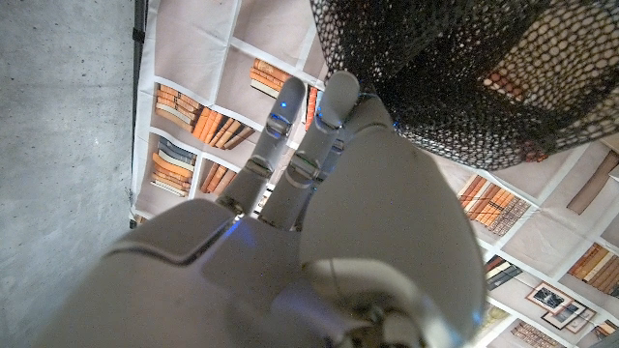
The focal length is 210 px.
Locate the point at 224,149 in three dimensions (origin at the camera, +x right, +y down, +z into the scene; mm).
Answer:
(-256, -86, 621)

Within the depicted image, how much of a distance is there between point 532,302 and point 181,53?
1196mm

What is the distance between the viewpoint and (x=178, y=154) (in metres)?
0.649

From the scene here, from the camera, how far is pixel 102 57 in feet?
1.960

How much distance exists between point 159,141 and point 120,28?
0.303 metres

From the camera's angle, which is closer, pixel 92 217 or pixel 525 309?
pixel 525 309

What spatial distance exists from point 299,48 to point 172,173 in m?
0.518

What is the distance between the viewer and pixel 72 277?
87.3 centimetres

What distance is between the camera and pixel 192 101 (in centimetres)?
58.0

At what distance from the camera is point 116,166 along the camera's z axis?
82.4 cm

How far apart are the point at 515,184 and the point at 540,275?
29.8 centimetres

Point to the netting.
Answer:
(455, 67)

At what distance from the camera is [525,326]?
2.269ft

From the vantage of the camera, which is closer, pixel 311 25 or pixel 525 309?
pixel 311 25

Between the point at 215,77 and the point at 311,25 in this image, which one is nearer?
the point at 311,25

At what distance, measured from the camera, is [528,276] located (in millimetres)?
636

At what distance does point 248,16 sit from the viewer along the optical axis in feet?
1.603

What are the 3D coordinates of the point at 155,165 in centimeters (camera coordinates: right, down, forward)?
(-49.7, -4.6, 67.5)
